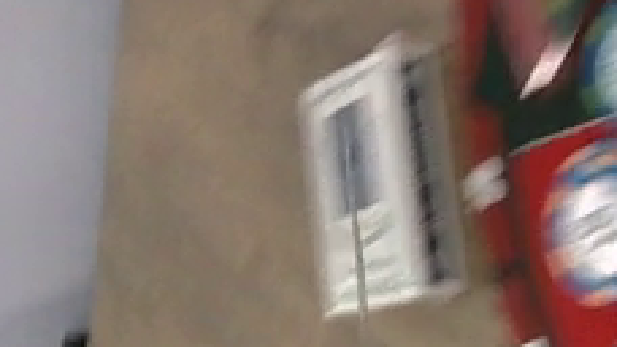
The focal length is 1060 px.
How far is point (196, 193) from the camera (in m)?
0.56
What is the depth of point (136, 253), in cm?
63.8
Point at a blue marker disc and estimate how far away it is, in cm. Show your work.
Location: (607, 231)
Endpoints: (606, 139), (606, 302)
Span in pixels = 302 - 139 = 163 px
Real span ≈ 4.5 cm
Distance from the camera = focal length × real span / span in pixels = 1060 × 4.5 / 163 = 29.3 cm
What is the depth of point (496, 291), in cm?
34.4
